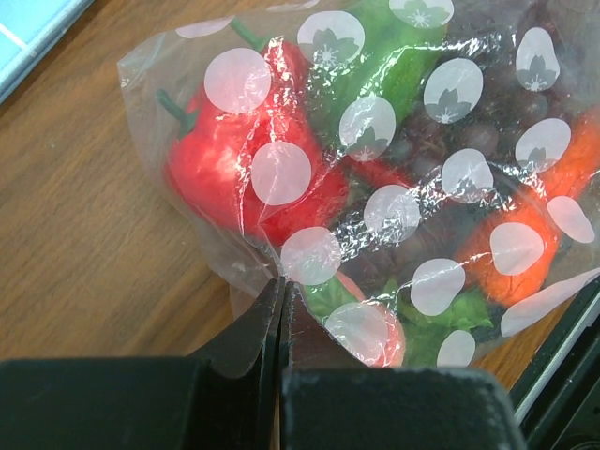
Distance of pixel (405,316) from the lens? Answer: 15.4 cm.
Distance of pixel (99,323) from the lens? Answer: 20.5 cm.
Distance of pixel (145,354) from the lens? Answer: 21.1 cm.
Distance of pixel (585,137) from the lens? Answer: 17.6 cm.
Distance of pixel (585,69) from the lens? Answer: 17.4 cm.
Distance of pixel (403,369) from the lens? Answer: 3.4 cm.
